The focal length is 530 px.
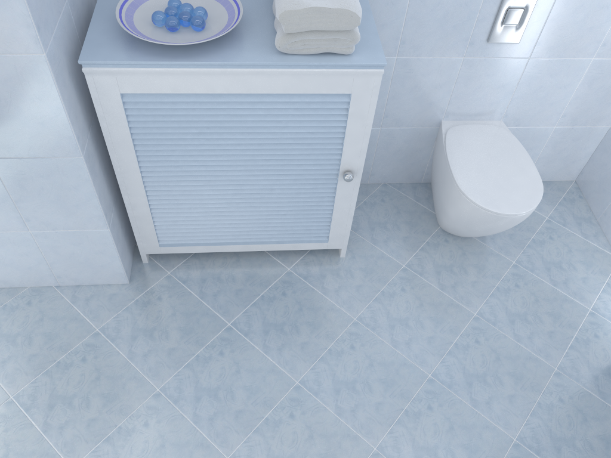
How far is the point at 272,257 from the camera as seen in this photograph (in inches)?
84.5

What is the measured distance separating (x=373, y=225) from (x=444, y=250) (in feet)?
1.03

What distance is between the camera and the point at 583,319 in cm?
206

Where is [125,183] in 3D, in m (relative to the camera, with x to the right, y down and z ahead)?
(-0.59, -0.15, 1.74)

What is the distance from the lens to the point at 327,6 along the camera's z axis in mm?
1329

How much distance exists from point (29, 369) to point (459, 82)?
1862 millimetres

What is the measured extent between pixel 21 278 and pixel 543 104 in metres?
2.14

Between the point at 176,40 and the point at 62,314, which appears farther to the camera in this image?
the point at 62,314

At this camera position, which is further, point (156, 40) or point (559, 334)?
point (559, 334)

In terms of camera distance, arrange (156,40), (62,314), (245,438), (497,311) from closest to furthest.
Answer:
(156,40), (245,438), (62,314), (497,311)

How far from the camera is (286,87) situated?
149cm

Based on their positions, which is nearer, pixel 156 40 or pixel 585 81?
pixel 156 40

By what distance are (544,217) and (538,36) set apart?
0.83m

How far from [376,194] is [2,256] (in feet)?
4.95

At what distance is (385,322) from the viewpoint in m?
1.99

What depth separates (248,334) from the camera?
76.0 inches

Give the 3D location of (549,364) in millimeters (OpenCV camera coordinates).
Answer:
(891, 493, 1930)

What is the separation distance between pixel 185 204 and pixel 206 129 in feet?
1.17

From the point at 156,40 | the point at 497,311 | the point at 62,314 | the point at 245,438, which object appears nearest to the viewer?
the point at 156,40

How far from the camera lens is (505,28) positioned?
1856mm

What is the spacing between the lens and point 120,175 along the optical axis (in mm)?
1708

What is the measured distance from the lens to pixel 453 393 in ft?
6.03

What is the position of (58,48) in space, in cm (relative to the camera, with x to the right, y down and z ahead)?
(-62, -45, 133)
